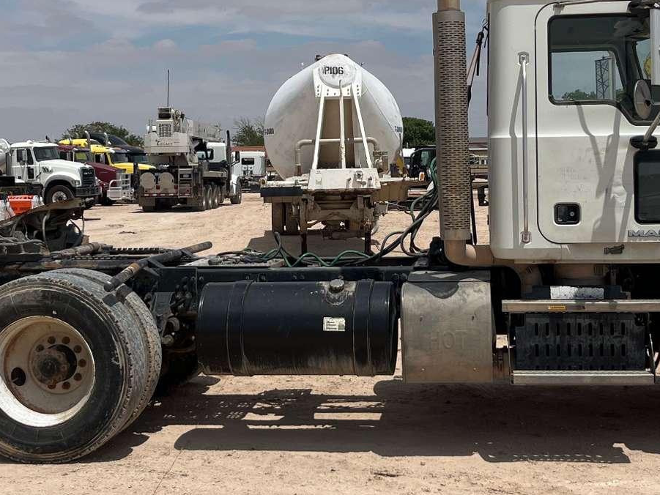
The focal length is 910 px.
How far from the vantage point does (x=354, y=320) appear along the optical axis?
19.1 ft

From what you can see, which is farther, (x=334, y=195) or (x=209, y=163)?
(x=209, y=163)

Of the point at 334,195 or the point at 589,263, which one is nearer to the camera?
the point at 589,263

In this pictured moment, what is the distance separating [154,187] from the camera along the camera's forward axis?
103 ft

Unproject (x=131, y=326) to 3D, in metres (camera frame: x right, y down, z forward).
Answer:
(-1.22, 0.48, 5.86)

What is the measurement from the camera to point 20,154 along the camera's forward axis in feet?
105

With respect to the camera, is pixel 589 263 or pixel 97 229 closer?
pixel 589 263

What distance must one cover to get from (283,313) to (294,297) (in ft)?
0.42

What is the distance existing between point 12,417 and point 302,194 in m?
9.03

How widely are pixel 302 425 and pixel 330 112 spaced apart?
892 cm

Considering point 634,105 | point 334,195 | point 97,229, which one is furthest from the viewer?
point 97,229

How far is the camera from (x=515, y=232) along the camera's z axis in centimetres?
559

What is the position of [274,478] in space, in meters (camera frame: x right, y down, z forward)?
(-0.32, 1.35, 5.55)

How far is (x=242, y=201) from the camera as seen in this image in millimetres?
39332

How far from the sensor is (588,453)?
5.75m

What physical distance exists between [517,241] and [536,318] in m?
0.49

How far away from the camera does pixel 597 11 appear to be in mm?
5362

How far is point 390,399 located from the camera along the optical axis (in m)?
7.24

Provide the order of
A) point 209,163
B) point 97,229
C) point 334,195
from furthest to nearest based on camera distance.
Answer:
point 209,163 → point 97,229 → point 334,195

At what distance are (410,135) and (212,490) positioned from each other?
27.6m

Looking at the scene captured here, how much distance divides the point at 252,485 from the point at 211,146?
119 ft

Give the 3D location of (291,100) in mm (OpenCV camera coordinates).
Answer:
(-621, -2459, 15143)

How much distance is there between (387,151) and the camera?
50.5 ft
